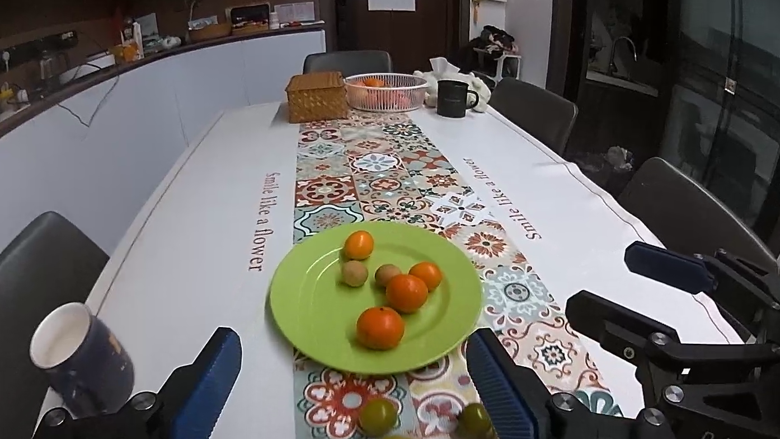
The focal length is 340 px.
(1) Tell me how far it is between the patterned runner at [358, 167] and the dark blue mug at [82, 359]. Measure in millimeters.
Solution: 526 millimeters
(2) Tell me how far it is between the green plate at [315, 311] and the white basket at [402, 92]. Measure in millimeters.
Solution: 730 millimeters
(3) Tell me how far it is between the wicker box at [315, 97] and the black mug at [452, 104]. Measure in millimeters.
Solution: 364 millimeters
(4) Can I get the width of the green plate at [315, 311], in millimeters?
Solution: 212 millimeters
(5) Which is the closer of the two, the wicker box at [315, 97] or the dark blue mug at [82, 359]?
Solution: the dark blue mug
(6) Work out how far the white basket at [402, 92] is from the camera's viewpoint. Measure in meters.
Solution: 0.866 meters
